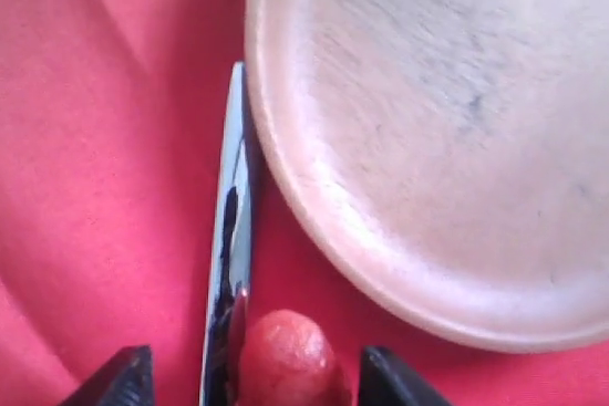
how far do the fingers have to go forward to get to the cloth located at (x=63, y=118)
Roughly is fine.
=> approximately 3 cm
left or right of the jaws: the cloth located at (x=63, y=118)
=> left
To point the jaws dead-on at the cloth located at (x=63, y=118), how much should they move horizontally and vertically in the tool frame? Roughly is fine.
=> left by 5 cm; up by 5 cm
